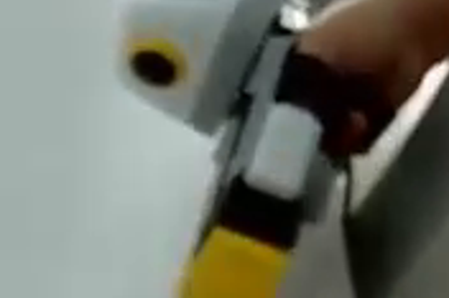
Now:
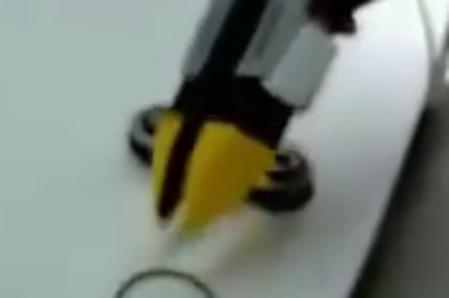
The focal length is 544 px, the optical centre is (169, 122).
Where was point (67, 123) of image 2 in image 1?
out of view
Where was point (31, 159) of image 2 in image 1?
out of view
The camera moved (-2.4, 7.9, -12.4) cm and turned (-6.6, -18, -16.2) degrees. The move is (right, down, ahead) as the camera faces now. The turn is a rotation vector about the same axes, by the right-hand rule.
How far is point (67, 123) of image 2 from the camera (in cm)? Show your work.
Same point in image 1: out of view, so can't triangulate
Depth by eye ≈ 33.2 cm
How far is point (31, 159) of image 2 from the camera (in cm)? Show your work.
Same point in image 1: out of view, so can't triangulate
Depth by eye ≈ 30.3 cm
